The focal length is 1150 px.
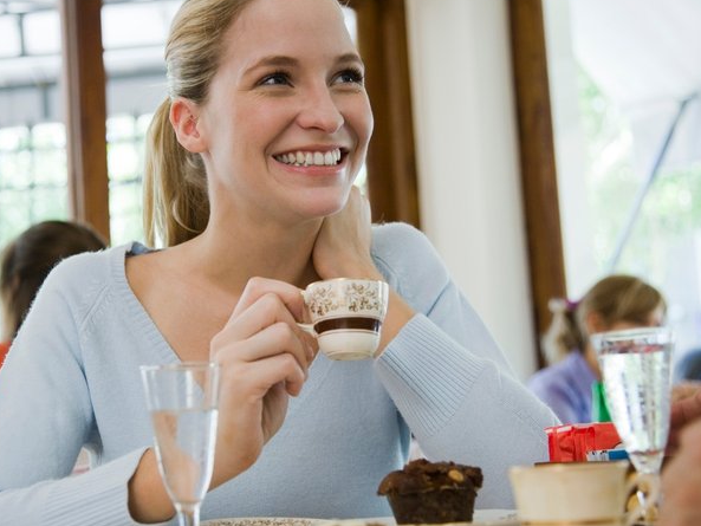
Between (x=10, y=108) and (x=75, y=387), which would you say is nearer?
(x=75, y=387)

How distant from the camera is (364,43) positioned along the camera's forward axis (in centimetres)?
436

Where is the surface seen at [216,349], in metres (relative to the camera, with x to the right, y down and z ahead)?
(-0.14, 0.09, 1.16)

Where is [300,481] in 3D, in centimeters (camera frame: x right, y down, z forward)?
(-7, 29, 153)

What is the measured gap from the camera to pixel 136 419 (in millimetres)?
1526

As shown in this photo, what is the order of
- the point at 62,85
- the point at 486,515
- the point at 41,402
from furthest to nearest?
1. the point at 62,85
2. the point at 41,402
3. the point at 486,515

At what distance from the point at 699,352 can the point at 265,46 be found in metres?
3.15

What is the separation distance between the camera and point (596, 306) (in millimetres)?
3856

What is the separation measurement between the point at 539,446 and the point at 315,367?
34cm

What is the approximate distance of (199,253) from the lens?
168 cm

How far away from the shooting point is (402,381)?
1462 mm

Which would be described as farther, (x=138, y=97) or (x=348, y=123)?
(x=138, y=97)

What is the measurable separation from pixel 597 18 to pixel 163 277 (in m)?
3.36

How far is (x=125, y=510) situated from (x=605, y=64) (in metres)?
3.95

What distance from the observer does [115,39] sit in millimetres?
3880

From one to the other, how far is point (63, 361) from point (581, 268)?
3264 millimetres

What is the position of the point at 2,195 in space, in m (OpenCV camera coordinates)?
(-1.15, -0.22, 3.79)

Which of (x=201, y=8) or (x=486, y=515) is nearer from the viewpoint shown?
(x=486, y=515)

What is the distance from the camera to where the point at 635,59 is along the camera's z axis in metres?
4.71

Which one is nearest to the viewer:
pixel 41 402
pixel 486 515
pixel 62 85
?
pixel 486 515

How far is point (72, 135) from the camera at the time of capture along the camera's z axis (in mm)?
3731

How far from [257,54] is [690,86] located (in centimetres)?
341

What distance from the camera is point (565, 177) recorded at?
4431 mm
